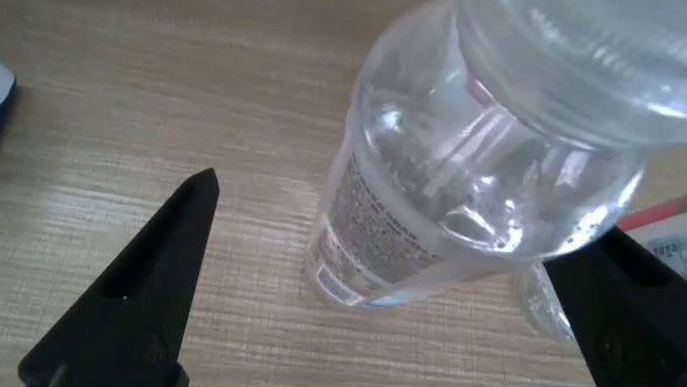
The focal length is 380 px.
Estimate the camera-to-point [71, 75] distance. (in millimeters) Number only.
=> 227
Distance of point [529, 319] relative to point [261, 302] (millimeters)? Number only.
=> 155
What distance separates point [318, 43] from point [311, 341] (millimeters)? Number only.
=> 195
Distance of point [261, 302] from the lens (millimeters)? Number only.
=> 201
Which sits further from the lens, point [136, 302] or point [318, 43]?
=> point [318, 43]
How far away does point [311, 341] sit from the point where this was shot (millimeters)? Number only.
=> 198
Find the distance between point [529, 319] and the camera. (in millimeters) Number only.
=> 223
